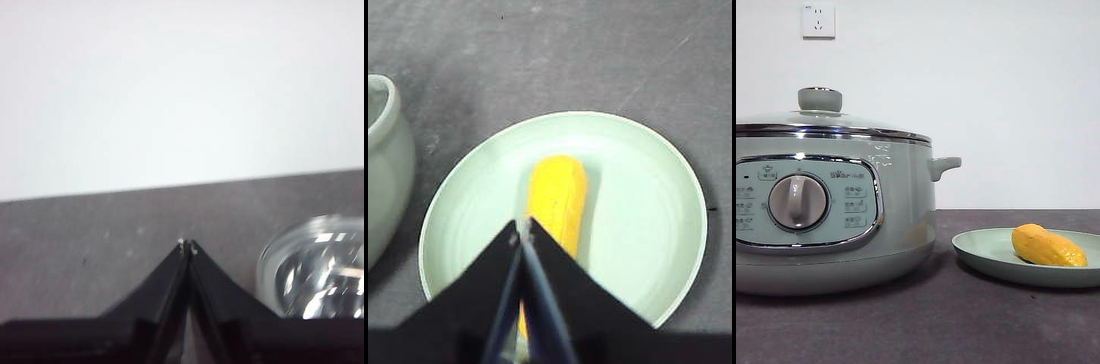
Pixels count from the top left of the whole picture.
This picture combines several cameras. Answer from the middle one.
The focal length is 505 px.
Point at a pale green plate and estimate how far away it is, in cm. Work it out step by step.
Pixel: (649, 203)
Edge pixels: (434, 196), (708, 228)
Apparent span = √((708 - 434)² + (228 - 196)²) = 276 px
Actual span ≈ 19.9 cm
Distance from the camera = focal length × actual span / apparent span = 505 × 19.9 / 276 = 36.4 cm
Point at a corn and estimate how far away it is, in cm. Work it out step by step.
Pixel: (559, 190)
Edge pixels: (529, 201), (582, 208)
Apparent span = √((582 - 529)² + (208 - 201)²) = 53 px
Actual span ≈ 3.8 cm
Distance from the camera = focal length × actual span / apparent span = 505 × 3.8 / 53 = 36.2 cm
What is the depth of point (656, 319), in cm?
29.2
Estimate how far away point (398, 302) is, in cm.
36.9
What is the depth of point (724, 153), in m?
0.38
